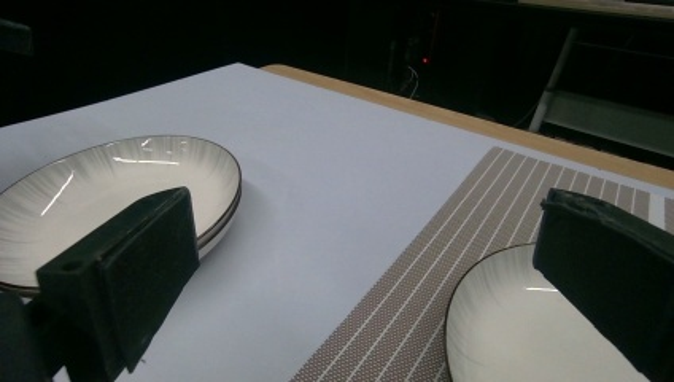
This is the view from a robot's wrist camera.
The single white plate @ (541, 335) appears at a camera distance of 8 in.
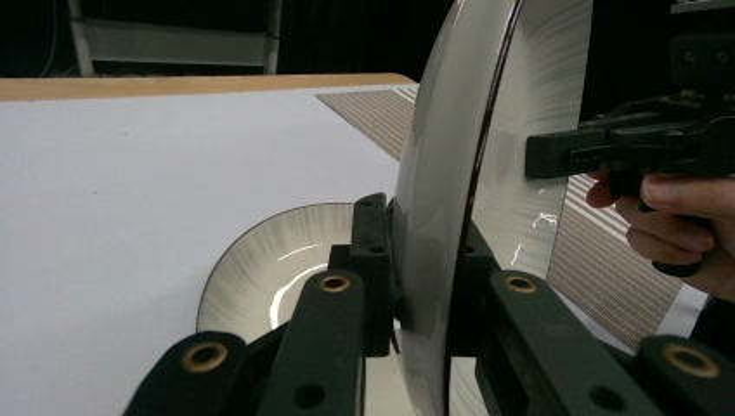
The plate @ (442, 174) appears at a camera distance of 3 in.
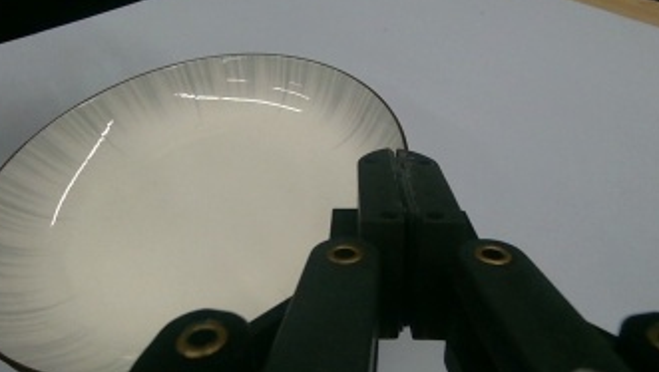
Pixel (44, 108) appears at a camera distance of 12 in.
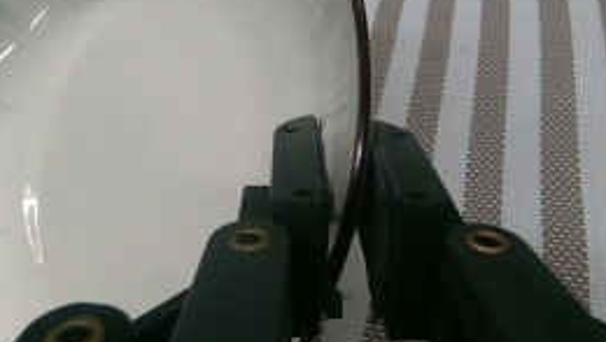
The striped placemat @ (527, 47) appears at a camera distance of 8 in.
